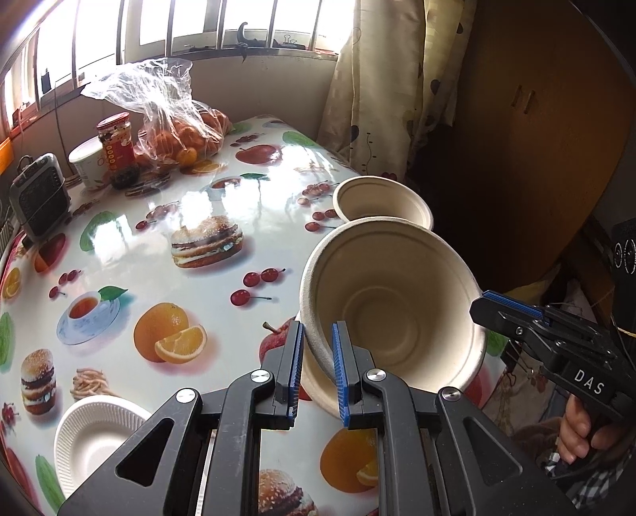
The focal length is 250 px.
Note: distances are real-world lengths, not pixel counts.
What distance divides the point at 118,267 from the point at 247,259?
174 millimetres

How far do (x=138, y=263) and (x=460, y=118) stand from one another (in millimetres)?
1062

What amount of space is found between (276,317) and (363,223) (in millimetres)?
128

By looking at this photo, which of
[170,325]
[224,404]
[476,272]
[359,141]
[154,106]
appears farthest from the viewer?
[476,272]

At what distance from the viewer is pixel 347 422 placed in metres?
0.067

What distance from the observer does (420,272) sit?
0.178m

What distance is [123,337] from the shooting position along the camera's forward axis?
18.3 centimetres

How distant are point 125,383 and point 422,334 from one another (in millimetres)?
269

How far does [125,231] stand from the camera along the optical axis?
0.269 meters

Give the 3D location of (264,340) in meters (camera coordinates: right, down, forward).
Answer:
(-0.049, 0.069, 0.217)

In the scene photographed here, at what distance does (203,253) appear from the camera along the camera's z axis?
268 millimetres

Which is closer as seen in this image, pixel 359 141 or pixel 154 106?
pixel 154 106

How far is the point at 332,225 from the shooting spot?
330 mm

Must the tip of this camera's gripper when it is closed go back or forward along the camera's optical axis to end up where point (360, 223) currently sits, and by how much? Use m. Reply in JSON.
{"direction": "forward", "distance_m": 0.032}

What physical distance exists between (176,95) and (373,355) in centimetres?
55.5

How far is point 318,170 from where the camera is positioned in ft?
1.355

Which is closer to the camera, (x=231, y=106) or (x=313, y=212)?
(x=313, y=212)

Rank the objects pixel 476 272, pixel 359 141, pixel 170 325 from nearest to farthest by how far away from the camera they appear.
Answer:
pixel 170 325, pixel 359 141, pixel 476 272

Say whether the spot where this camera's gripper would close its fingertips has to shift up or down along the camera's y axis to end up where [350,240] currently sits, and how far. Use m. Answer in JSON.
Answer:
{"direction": "up", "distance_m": 0.052}

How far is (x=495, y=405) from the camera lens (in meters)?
0.193

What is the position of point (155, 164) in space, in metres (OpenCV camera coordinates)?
(-0.299, -0.190, 0.353)

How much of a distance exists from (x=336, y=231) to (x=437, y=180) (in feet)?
3.102

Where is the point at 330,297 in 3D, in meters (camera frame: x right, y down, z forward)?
(0.009, 0.021, 0.160)

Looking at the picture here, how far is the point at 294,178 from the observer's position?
393 mm

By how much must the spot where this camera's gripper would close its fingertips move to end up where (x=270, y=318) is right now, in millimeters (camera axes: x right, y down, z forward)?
(-45, 16, 102)

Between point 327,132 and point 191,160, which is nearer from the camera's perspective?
point 191,160

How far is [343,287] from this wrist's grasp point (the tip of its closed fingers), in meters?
0.047
